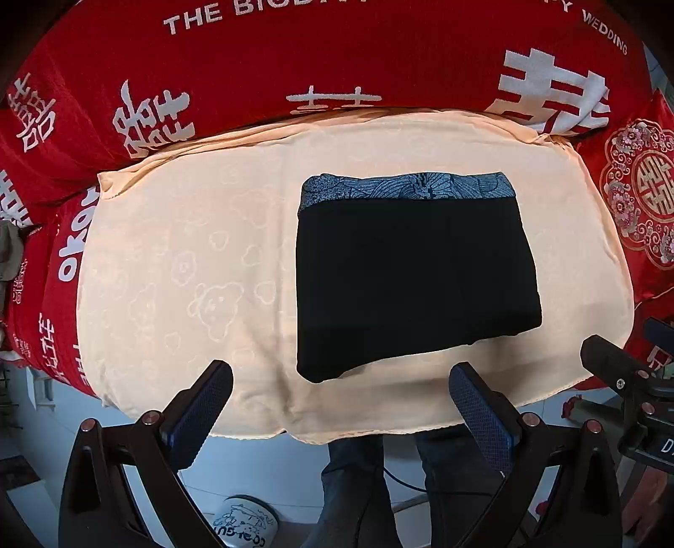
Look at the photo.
Operator: The point at [391, 116] closer than 0.6 m to the lens? Return a boolean.
Robot: True
Operator: How far is the point at [176, 176] from where the picture was taken in m? Leave out the unit.
Robot: 0.385
Operator: How far does the point at [185, 197] lie from the point of view of this shot in m? Leave out the unit.
Robot: 0.374
Operator: Which is nearer in depth, the point at [370, 471] or the point at [343, 509]?
Robot: point at [343, 509]
Operator: How far into the scene is the point at [133, 289], counting from the camera in m? Leave out the unit.
Robot: 0.336
Operator: Under 0.22 m from the camera, the point at [189, 219]? Return a boolean.
Robot: False
